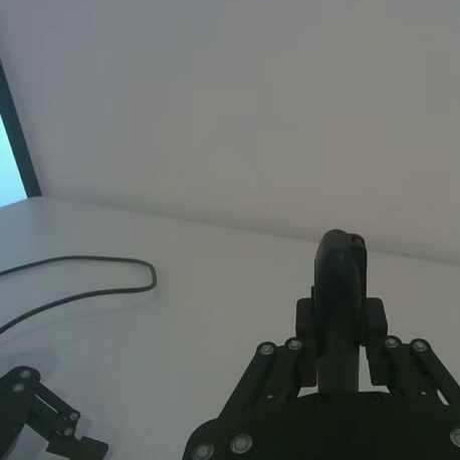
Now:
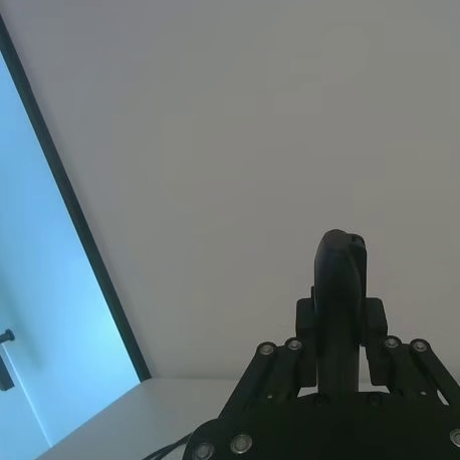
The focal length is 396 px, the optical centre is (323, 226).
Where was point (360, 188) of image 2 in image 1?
[332, 41]
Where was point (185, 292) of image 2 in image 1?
[104, 109]
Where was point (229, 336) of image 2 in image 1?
[147, 168]
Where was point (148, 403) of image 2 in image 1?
[42, 216]
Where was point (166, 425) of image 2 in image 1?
[65, 238]
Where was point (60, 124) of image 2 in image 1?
out of view
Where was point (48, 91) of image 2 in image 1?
out of view
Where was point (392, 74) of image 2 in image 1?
out of view
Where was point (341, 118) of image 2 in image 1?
out of view
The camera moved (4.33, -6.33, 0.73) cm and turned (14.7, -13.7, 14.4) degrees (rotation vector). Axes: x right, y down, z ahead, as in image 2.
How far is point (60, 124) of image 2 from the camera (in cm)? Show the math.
Match in image 1: out of view, so can't triangulate
Depth ≈ 72.6 cm
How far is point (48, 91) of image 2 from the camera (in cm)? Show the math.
Match in image 1: out of view, so can't triangulate
Depth ≈ 71.2 cm
